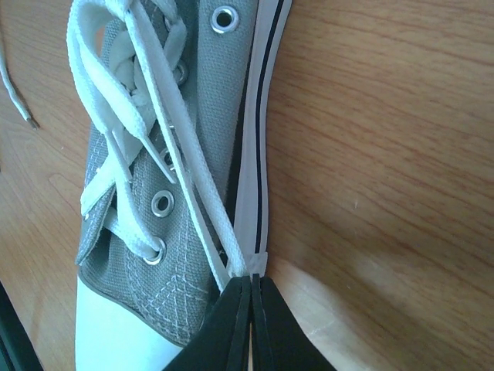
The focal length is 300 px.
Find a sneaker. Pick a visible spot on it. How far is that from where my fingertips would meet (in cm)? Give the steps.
Where the fingertips would meet: pixel (250, 292), depth ~ 9.5 cm
Sneaker: pixel (174, 89), depth ~ 8.9 cm
Forward = object depth - fingertip depth = 8.9 - 9.5 = -0.6 cm
Right of the fingertips ~ -2.3 cm
Down from the fingertips ~ -6.2 cm
Total distance = sqrt(forward**2 + right**2 + down**2) = sqrt((-0.6)**2 + (-2.3)**2 + (-6.2)**2) = 6.6 cm
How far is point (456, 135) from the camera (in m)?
0.09
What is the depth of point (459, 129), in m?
0.09
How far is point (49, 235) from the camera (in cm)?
23.1
